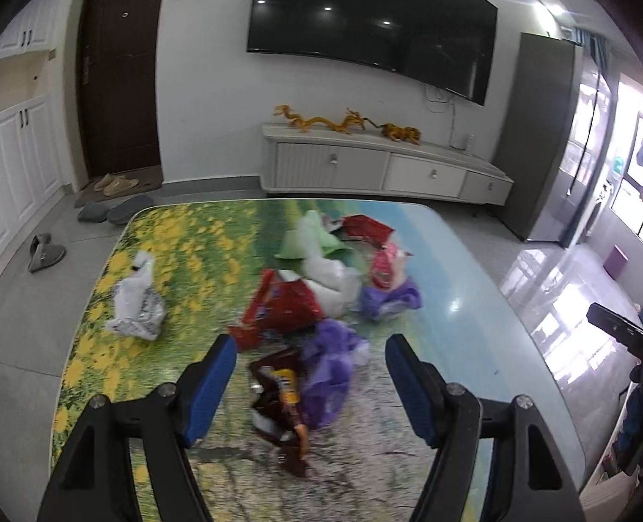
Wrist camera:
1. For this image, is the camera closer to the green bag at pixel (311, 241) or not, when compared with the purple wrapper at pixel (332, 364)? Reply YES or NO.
NO.
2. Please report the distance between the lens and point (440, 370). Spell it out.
Twenty-three centimetres.
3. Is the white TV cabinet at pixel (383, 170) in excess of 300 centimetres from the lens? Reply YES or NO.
NO.
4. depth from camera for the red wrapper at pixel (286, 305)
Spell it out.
Twenty-one centimetres.
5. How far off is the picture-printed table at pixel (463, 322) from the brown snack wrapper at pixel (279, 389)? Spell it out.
Twenty-four centimetres.
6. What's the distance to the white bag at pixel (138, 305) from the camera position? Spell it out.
Twenty centimetres.
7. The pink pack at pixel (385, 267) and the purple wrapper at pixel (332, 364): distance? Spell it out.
Sixteen centimetres.
